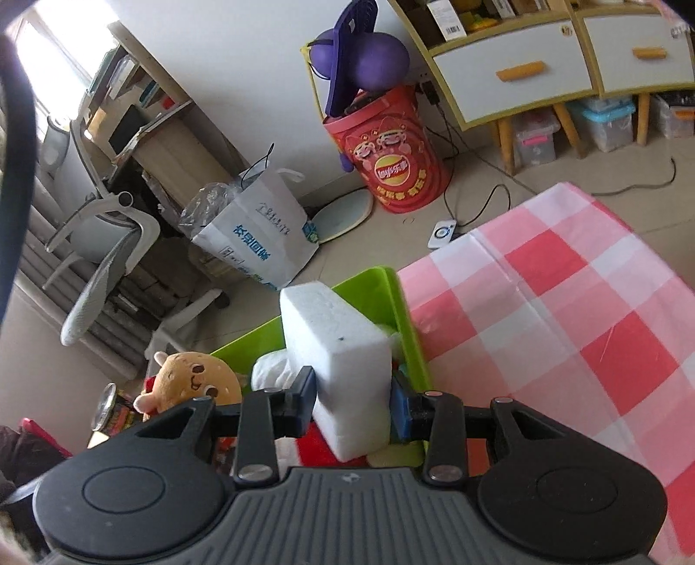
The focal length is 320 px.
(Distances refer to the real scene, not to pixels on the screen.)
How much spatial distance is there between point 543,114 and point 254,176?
0.916m

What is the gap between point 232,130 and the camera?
1073mm

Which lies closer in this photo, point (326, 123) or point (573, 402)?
point (573, 402)

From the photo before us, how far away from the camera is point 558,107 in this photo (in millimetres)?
577

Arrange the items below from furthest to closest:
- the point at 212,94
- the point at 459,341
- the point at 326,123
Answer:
1. the point at 212,94
2. the point at 326,123
3. the point at 459,341

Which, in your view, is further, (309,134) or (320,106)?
(309,134)

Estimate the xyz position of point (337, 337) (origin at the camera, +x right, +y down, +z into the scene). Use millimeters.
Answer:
(-5, 13, 121)

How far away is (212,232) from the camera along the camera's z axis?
941 mm

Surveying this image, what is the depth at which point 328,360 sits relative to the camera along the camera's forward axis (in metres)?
0.114

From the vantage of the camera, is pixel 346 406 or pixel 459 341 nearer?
pixel 346 406

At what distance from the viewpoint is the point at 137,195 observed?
93.3 cm

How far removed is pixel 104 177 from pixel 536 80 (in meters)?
1.394

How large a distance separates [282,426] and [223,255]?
40.55 inches

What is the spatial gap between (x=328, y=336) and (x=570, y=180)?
0.846 metres

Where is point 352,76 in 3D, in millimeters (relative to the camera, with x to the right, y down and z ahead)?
(5, -558, 661)

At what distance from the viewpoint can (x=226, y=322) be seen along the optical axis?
3.854 ft

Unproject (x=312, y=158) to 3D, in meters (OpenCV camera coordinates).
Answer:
(-0.143, -0.534, 1.125)

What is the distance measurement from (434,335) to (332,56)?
2.399 ft

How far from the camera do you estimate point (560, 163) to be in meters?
0.699

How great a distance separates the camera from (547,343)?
193 mm

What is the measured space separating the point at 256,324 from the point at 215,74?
3.014 ft

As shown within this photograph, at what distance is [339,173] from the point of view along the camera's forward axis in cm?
115.4

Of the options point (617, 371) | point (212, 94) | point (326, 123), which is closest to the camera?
point (617, 371)
